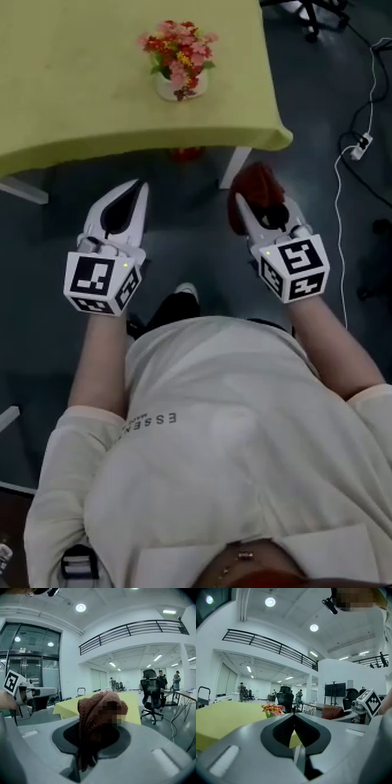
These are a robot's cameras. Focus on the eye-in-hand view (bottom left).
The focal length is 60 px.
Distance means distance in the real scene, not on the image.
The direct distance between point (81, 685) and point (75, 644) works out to 286 cm.
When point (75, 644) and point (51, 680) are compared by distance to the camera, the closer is point (51, 680).
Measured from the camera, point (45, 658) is 204 cm away.
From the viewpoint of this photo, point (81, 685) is 376 cm away.
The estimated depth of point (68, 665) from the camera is 290 cm.
